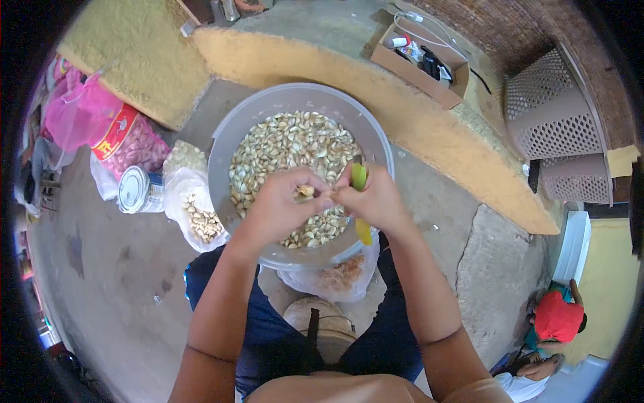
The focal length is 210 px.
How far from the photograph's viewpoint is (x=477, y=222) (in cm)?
92.2

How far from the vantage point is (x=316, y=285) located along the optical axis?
649mm

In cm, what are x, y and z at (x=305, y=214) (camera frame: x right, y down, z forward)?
(-2.8, 0.8, 22.9)

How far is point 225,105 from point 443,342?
1.061m

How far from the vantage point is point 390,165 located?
61.3 cm

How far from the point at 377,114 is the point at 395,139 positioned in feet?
0.622

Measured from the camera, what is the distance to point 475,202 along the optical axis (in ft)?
3.014

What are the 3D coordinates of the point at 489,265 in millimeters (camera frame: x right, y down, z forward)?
(942, 340, 923)

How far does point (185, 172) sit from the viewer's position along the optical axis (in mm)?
595

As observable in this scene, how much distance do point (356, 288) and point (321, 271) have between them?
136 millimetres

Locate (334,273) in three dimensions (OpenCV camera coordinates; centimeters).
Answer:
(1.3, 20.9, 63.3)

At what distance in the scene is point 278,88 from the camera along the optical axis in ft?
1.922

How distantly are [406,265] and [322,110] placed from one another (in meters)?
0.646

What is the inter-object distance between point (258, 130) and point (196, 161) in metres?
0.289

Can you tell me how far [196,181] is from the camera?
615mm

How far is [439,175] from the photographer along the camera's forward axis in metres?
0.877

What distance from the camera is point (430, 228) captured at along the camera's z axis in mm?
882
